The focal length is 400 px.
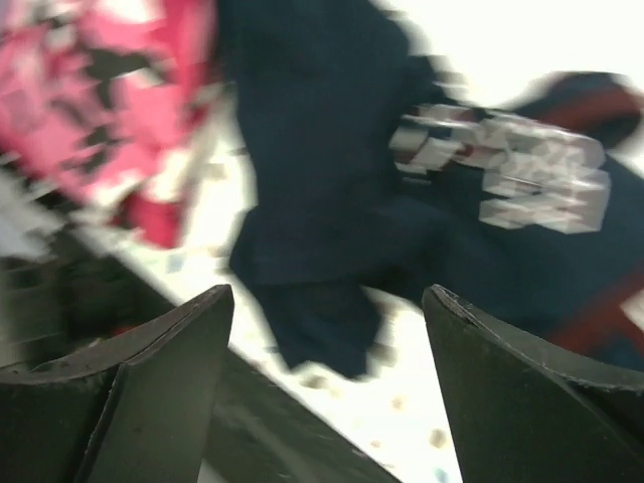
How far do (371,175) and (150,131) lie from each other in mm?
225

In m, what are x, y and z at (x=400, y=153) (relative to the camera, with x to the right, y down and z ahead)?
(0.048, -0.063, 0.267)

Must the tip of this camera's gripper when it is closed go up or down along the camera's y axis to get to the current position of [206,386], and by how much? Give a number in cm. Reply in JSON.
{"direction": "down", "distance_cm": 2.5}

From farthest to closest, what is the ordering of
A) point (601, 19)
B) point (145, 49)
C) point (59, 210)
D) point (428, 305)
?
point (59, 210), point (145, 49), point (601, 19), point (428, 305)

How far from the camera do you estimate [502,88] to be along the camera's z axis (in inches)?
11.80

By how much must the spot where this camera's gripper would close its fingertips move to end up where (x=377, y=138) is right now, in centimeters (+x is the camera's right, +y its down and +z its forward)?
(3.1, -8.6, 9.7)

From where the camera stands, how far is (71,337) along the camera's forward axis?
1.053 ft

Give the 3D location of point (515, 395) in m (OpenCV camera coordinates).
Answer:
(0.036, 0.029, 0.077)

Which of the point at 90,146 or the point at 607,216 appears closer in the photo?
the point at 607,216

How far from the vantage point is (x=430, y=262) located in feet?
0.894

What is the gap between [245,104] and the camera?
10.36 inches

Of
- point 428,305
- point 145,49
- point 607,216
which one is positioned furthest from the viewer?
point 145,49

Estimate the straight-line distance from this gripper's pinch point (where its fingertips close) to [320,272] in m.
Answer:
0.127

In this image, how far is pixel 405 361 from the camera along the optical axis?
1.066 ft

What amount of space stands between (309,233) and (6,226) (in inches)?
15.38

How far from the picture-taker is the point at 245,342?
14.44 inches

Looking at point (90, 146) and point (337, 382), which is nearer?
point (337, 382)

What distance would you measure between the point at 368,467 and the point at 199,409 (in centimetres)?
26.8

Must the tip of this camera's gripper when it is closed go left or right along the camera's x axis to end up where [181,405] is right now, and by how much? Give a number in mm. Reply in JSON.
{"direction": "left", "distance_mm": 36}

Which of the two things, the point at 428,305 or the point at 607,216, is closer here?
the point at 428,305

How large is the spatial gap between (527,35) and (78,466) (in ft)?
1.168

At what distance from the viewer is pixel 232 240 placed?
0.364 m

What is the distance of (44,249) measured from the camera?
42.2 centimetres

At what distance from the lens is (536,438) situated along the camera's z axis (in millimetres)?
69

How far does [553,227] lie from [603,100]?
0.294 feet

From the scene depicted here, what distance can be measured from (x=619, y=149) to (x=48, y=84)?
19.35 inches

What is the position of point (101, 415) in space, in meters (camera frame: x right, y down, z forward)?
(-0.038, 0.028, 0.066)
